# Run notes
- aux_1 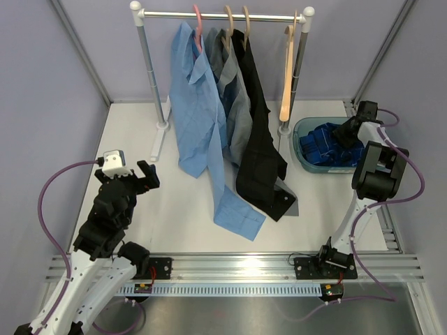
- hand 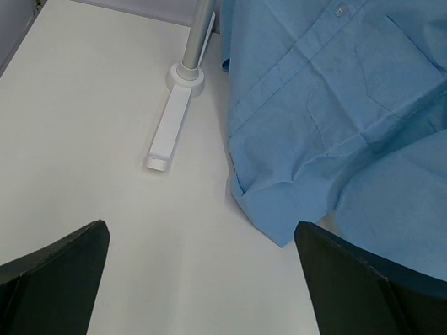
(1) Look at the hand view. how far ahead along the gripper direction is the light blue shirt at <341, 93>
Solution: 0.237 meters
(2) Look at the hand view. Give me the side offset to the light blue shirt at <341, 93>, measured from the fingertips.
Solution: right by 0.150 meters
